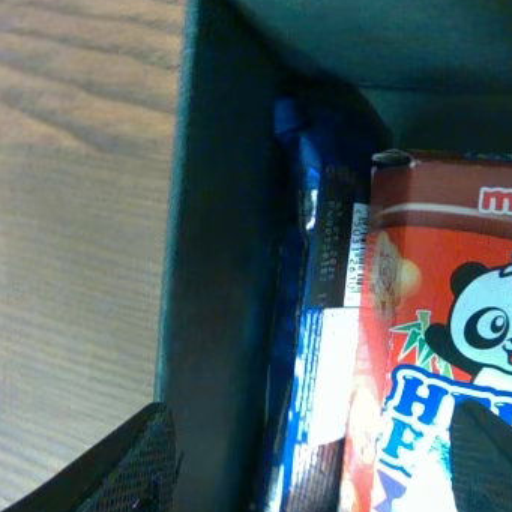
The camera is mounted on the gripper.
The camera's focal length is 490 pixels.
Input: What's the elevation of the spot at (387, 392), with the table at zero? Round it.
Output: about 5 cm
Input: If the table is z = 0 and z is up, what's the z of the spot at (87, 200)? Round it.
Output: about 0 cm
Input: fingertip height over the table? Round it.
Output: about 8 cm
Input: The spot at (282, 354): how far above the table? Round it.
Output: about 3 cm
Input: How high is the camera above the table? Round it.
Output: about 16 cm
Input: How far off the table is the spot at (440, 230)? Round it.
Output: about 5 cm
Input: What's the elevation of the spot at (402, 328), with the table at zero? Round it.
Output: about 5 cm
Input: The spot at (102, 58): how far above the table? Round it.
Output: about 0 cm
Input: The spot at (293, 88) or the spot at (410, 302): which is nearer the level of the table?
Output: the spot at (293, 88)
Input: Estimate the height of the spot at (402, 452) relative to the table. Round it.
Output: about 5 cm
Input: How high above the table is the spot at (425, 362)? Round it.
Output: about 5 cm
